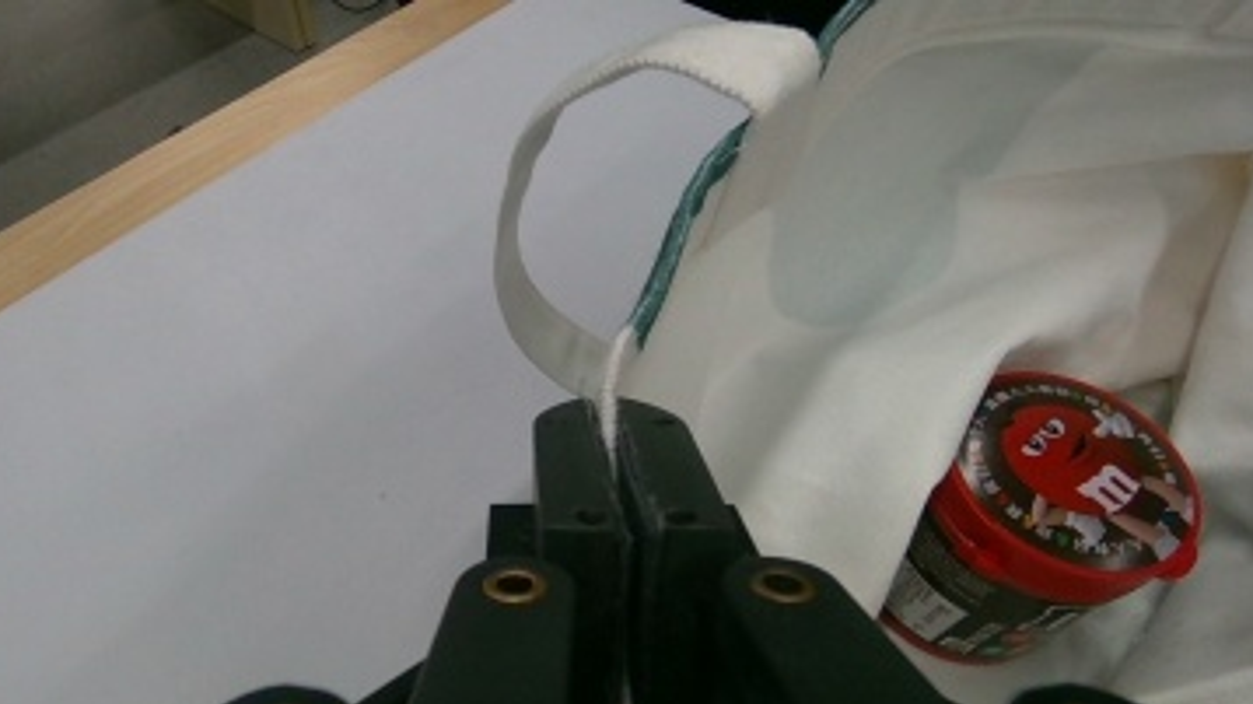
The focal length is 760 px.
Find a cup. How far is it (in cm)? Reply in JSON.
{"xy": [1051, 509], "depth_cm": 19.2}
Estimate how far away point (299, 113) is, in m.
0.443
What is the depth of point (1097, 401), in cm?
21.1
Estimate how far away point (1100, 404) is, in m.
0.210
